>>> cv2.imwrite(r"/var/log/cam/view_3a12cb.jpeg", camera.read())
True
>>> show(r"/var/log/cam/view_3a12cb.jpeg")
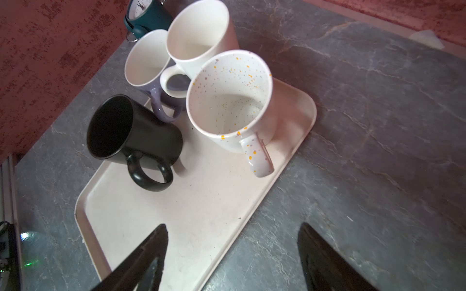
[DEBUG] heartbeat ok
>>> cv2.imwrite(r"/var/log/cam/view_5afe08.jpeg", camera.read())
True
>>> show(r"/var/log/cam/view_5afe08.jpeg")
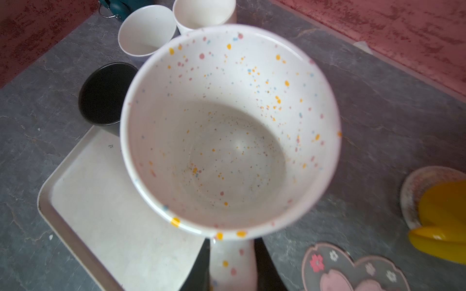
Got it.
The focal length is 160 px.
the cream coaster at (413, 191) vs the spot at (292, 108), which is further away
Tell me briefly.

The cream coaster at (413, 191) sits farther back.

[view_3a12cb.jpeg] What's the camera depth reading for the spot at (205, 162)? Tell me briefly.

Roughly 253 millimetres from the viewpoint.

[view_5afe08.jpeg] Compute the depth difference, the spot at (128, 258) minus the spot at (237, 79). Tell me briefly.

By about 127 millimetres.

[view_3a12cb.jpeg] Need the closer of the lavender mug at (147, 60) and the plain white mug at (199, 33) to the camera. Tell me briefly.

Going with the plain white mug.

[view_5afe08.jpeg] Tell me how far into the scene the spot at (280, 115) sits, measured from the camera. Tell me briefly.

The camera is 101 millimetres from the spot at (280, 115).

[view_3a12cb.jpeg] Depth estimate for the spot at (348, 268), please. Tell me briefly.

Somewhere near 62 millimetres.

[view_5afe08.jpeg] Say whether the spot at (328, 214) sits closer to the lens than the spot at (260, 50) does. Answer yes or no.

no

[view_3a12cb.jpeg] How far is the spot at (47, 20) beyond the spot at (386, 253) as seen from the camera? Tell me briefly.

The gap is 208 millimetres.

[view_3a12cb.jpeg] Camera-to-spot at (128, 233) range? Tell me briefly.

265 millimetres, roughly.

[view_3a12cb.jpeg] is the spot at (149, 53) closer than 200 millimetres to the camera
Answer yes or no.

no

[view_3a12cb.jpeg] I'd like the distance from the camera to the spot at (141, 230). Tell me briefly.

Approximately 258 millimetres.

